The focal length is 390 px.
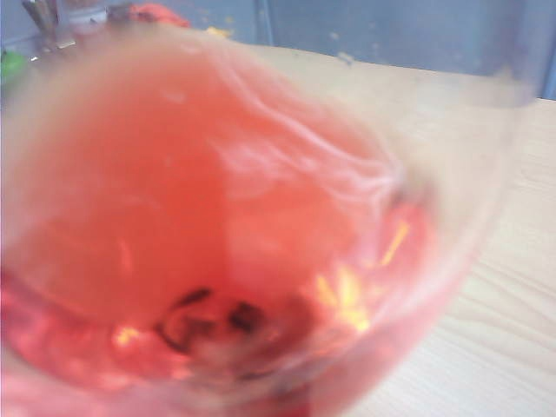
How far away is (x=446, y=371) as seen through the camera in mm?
228

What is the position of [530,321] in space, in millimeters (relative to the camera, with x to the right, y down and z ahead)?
(156, 72, 249)

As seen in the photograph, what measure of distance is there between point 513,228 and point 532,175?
9.5cm

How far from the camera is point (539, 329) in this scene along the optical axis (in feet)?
0.800

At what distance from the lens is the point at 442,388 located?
0.721ft

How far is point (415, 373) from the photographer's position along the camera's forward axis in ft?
0.753

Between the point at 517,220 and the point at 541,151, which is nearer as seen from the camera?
the point at 517,220

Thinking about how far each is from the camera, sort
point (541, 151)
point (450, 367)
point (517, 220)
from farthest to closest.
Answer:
point (541, 151), point (517, 220), point (450, 367)

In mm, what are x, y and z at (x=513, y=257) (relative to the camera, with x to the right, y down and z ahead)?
(173, 38, 298)

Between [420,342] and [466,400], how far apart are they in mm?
41

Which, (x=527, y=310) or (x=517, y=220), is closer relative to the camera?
(x=527, y=310)

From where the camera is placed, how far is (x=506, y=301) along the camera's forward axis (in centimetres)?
26.5

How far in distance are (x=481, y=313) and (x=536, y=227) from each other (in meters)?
0.113

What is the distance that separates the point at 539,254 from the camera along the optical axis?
297 millimetres

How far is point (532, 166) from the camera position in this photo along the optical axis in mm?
400

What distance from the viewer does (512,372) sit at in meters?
0.223

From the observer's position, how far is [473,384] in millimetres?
220

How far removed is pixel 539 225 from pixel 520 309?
10.1 cm

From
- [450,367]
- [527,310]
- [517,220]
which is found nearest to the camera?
[450,367]

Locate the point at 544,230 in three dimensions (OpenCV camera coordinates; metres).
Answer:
(0.210, 0.019, 0.318)

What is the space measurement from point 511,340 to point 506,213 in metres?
0.138
